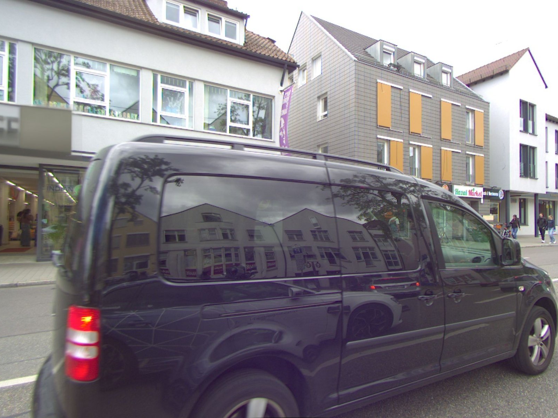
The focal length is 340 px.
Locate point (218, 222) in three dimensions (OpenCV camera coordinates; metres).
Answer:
(-0.31, 0.07, 1.79)

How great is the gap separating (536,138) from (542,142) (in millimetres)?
7775

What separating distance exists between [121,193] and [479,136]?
25.0m

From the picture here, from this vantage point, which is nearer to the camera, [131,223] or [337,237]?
[131,223]

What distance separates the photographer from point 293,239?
273 centimetres

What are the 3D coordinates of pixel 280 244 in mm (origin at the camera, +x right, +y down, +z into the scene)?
(17, 286, 2918)

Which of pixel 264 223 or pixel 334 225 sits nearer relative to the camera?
pixel 264 223

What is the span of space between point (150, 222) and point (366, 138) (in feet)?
55.3

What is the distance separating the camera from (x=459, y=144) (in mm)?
21028

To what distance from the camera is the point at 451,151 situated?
20.5 meters

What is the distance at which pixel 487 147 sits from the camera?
2493cm

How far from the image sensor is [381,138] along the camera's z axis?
59.5ft

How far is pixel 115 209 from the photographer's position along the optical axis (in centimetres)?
156

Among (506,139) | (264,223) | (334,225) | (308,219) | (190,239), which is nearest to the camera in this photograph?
(264,223)

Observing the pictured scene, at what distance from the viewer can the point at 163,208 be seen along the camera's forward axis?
5.45 ft

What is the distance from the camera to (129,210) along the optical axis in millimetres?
1599

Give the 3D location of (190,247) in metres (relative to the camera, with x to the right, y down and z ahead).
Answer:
(-0.75, 0.32, 2.96)

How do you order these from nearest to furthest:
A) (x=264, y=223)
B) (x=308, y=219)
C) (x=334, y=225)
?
1. (x=264, y=223)
2. (x=334, y=225)
3. (x=308, y=219)

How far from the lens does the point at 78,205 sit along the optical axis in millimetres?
1555

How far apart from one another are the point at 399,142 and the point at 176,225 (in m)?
18.5

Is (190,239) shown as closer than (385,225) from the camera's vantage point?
No

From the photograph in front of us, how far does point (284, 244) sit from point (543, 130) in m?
38.7

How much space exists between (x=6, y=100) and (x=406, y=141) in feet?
56.7
